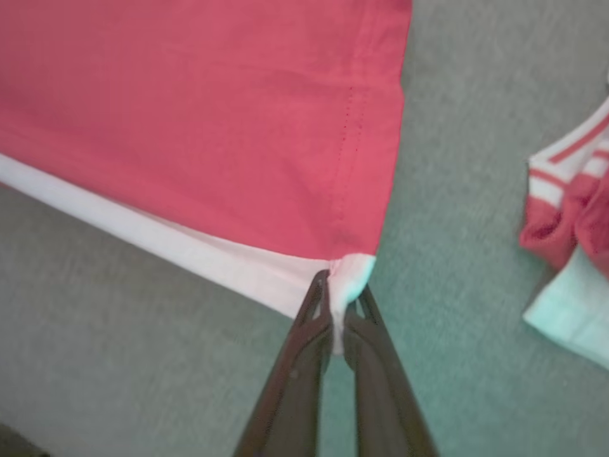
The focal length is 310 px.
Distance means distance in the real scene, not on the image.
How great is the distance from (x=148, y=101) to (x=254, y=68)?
0.043m

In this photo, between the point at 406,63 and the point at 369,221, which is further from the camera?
the point at 406,63

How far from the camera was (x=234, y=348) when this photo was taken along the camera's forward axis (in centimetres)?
13.2

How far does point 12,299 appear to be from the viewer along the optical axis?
0.482 ft

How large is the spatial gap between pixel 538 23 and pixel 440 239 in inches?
4.21

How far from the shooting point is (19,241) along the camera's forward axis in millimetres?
146

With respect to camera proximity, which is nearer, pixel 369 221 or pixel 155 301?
pixel 369 221

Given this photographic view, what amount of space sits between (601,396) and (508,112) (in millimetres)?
129

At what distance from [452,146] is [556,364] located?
103 millimetres

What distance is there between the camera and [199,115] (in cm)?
13.0

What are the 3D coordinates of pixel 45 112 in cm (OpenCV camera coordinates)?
(-10.4, -4.7, 13.7)

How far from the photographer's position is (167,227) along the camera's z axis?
0.424 feet

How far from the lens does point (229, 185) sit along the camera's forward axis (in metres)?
0.126

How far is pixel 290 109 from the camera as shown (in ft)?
0.413

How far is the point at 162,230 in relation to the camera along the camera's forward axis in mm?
129

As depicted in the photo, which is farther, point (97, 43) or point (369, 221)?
point (97, 43)

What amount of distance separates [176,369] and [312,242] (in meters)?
0.082

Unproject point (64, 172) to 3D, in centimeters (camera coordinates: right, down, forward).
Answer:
(-9.7, -2.2, 13.5)

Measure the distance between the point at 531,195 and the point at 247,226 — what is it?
0.379 ft

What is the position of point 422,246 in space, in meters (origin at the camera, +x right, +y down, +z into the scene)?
(0.049, 0.007, 0.125)

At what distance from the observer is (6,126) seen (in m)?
0.140
